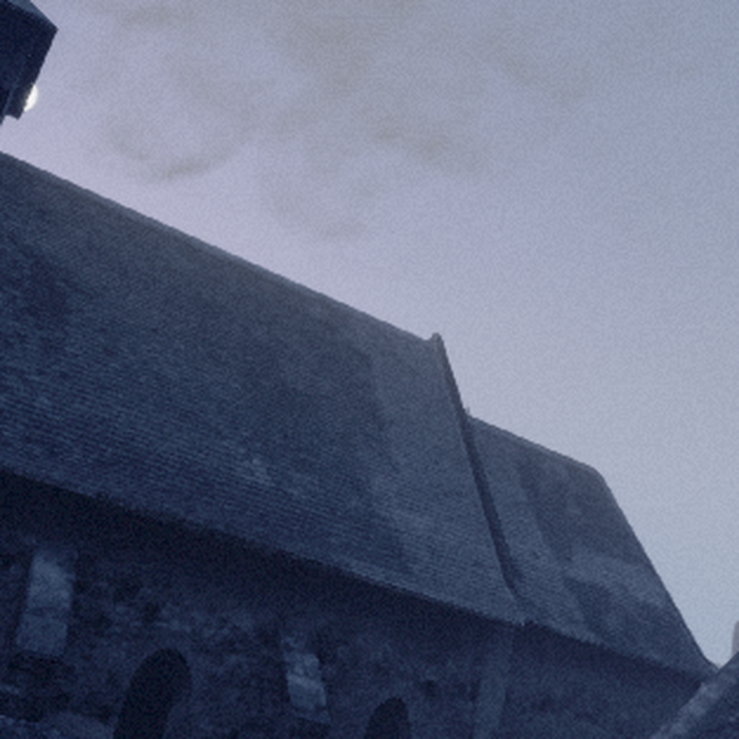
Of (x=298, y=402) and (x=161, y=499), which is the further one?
(x=298, y=402)

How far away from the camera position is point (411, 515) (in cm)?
1563

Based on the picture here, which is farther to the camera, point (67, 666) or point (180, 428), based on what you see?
point (180, 428)

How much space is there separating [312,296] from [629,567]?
10.2 m

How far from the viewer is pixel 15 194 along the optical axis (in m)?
14.4

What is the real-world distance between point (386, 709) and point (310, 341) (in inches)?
295

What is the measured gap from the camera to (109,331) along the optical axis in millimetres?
13626

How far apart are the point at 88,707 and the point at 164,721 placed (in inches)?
56.0

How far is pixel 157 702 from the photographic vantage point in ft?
40.0

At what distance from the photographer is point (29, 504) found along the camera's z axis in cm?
1099

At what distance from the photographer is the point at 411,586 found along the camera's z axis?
14.1 meters

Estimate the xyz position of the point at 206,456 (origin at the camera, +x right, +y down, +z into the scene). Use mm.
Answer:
(-2902, 1475, 13174)

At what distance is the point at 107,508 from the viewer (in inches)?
458

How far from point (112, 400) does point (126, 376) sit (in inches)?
26.9

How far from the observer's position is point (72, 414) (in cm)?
1191

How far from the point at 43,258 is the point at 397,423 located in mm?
8399

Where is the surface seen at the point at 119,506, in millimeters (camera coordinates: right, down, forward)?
(-3770, 2001, 11166)

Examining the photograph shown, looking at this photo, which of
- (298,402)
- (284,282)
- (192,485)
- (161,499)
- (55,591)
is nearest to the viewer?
(55,591)

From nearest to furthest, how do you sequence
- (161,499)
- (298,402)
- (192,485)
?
(161,499), (192,485), (298,402)

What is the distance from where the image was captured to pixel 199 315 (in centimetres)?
1557

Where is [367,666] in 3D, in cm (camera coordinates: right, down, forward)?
(-15, 506, 1389)

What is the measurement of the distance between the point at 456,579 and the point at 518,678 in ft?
8.57

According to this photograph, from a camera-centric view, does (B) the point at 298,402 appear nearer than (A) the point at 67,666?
No
